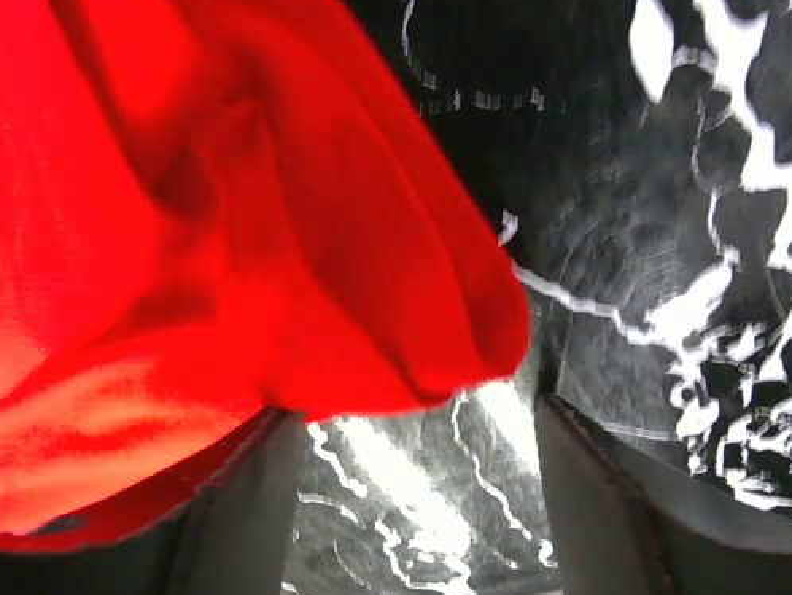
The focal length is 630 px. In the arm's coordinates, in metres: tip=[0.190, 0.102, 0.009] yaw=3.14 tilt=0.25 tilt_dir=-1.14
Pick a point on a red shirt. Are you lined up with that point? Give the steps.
Red shirt: pixel (150, 228)
Where the gripper would land: (420, 399)
Gap right in the picture: about -0.045 m
Gap up in the picture: about 0.054 m
Picture right, in the arm's axes = (cos(yaw), sin(yaw)) = (cos(3.14), sin(3.14)) = (-1.000, 0.002)
Picture up, in the arm's axes = (-sin(yaw), cos(yaw)) = (-0.002, -1.000)
Move = gap right * picture right + gap up * picture up = -0.045 * (-1.000, 0.002) + 0.054 * (-0.002, -1.000) = (0.045, -0.054) m
Goal = tip + move = (0.190, 0.102) + (0.045, -0.054) = (0.235, 0.048) m
Distance to move = sqrt(0.045^2 + (-0.054)^2) = 0.070 m
Lined up (within 0.02 m)? 0.070 >= 0.02, so no
